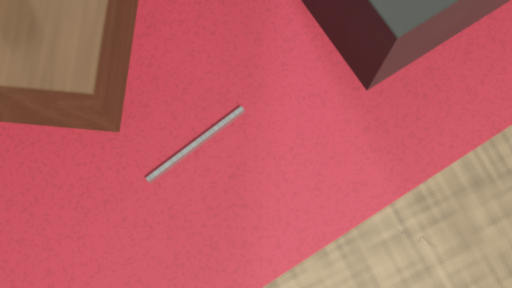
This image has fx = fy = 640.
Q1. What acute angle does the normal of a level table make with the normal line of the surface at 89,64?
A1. 0 degrees.

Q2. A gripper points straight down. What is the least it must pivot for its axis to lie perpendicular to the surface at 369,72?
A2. 90 degrees.

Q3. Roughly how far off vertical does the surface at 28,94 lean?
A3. 0 degrees.

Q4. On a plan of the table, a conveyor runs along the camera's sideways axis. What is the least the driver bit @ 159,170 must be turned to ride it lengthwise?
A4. 39 degrees.

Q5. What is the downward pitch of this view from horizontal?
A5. 76 degrees.

